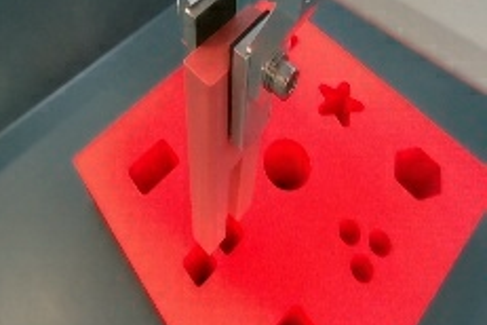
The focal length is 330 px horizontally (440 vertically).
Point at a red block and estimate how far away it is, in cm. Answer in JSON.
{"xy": [361, 207], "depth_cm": 22.9}
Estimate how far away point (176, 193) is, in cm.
24.0
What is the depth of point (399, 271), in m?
0.210
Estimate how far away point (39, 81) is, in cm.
33.9
